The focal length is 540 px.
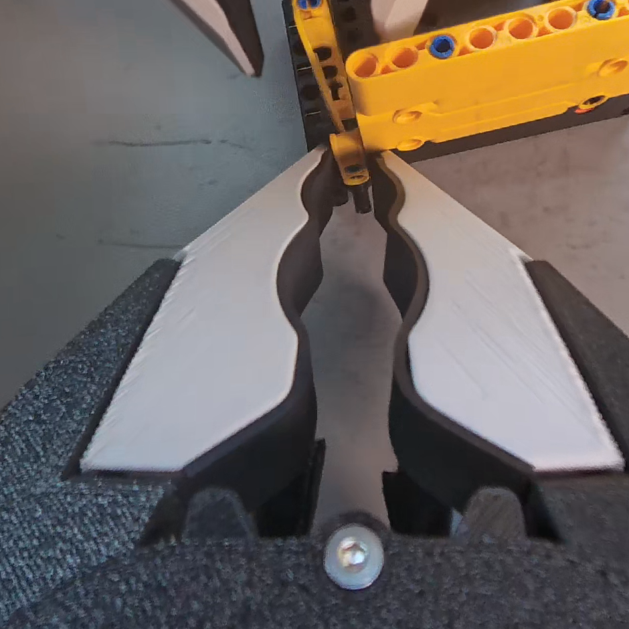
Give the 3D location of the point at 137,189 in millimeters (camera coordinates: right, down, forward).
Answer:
(-60, -45, 187)

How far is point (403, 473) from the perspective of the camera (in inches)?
6.28

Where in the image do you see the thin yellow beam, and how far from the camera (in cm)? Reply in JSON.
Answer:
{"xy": [321, 44], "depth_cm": 12.2}

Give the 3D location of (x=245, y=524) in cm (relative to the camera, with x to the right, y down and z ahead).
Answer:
(-0.7, 2.1, 6.5)

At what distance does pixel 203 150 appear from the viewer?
0.184 meters

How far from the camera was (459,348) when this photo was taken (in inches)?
3.13

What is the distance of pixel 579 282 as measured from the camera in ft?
0.510

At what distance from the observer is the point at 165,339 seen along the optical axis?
8.4 centimetres

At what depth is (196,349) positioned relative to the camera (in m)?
0.082

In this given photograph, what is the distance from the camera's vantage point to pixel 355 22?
13.0cm

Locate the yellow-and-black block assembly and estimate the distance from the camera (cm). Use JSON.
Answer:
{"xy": [517, 65], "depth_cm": 10.4}

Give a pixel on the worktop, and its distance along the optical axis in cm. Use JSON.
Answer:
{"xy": [621, 294], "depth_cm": 15.3}

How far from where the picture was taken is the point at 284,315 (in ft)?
0.282
